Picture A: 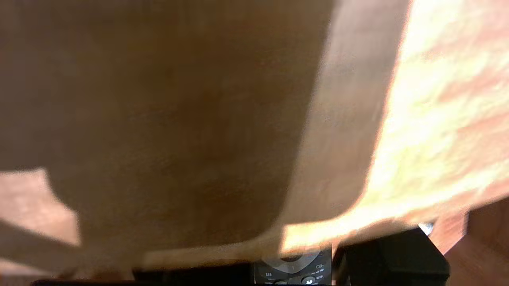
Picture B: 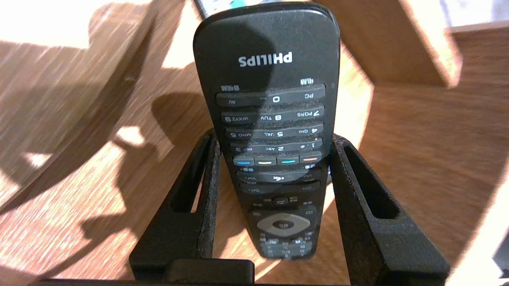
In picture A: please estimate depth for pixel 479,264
About 191 millimetres
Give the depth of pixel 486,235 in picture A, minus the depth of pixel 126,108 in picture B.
41 millimetres
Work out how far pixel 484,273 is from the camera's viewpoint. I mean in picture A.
About 187 millimetres
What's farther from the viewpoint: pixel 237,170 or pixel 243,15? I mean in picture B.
Pixel 237,170
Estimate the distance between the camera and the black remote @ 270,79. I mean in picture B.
About 78 millimetres
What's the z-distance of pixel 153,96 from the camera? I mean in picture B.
About 155 millimetres
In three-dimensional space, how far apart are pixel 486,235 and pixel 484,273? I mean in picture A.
About 27 millimetres
